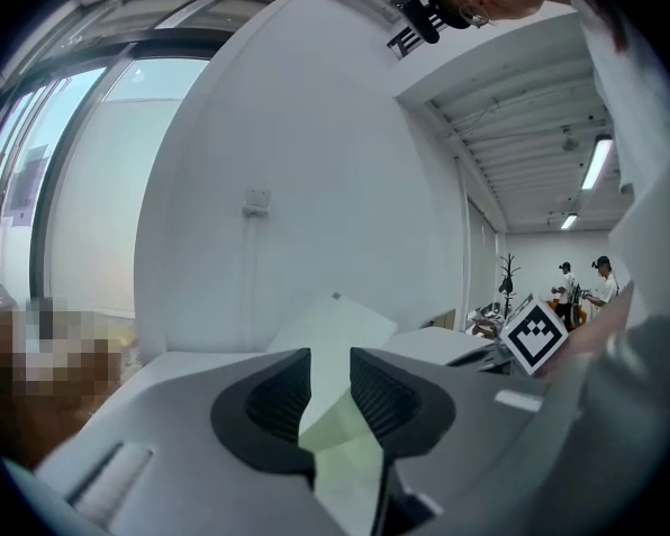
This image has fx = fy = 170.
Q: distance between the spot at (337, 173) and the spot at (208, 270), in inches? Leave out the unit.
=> 24.9
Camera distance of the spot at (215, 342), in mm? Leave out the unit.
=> 454
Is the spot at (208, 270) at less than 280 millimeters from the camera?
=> no
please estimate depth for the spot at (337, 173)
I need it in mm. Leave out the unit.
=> 692
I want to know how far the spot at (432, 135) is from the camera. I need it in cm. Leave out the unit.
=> 129.4
